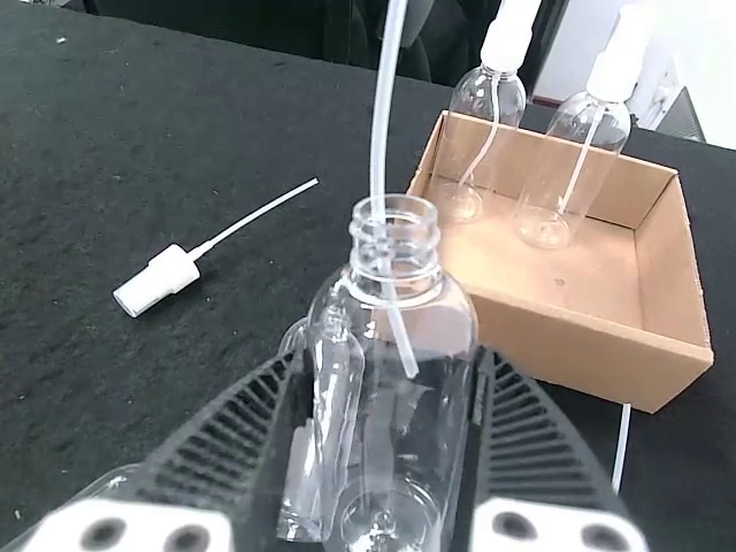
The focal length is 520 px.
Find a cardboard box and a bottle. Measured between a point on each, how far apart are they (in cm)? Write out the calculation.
Cardboard box: pixel (633, 253), depth ≈ 32.2 cm
Bottle: pixel (568, 175), depth ≈ 31.1 cm
Gap in the image plane ≈ 6.3 cm
Depth gap = 32.2 - 31.1 = 1.1 cm
Distance = sqrt(gap in the image plane^2 + depth gap^2) = sqrt(6.3^2 + 1.1^2) = 6.4 cm
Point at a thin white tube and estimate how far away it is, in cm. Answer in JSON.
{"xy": [627, 407], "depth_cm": 25.5}
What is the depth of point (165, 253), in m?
0.283
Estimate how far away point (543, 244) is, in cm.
32.1
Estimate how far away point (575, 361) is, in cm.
24.7
